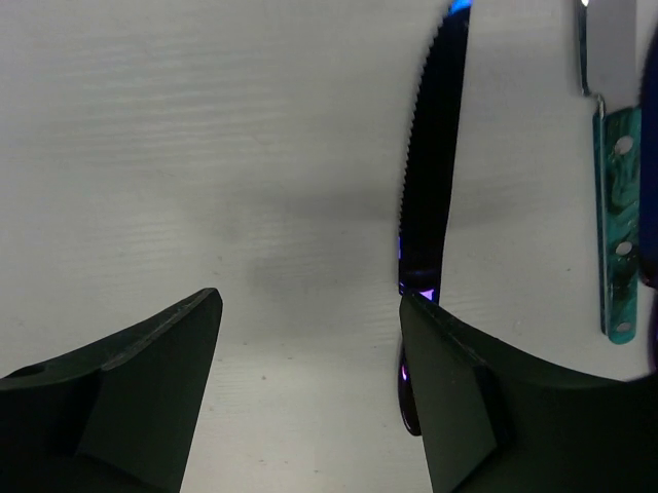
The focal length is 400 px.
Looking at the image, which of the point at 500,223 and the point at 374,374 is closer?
the point at 500,223

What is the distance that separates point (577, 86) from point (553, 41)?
0.72 inches

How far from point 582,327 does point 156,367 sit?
192mm

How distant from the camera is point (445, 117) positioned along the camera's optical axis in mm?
140

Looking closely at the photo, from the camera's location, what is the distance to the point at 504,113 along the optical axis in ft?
0.462

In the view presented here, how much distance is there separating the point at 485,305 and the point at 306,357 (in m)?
0.089

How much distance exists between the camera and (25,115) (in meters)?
0.139

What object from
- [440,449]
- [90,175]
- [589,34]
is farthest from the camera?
[90,175]

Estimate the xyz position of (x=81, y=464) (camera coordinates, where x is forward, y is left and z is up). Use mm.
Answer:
(67, 41, -36)

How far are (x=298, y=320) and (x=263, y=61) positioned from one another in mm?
111

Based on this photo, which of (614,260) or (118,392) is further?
(614,260)

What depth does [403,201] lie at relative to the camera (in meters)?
0.157

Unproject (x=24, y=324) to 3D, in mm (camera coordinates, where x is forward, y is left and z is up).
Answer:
(187, 142, -34)

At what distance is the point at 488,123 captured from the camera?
14.3 cm

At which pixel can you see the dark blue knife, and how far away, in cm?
(433, 175), 15.1 cm

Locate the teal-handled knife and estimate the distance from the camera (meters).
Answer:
[616,226], 0.159 meters

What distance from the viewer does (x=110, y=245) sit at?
166 millimetres

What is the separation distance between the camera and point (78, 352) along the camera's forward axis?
8.7 centimetres

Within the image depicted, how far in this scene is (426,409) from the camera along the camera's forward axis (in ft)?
0.367
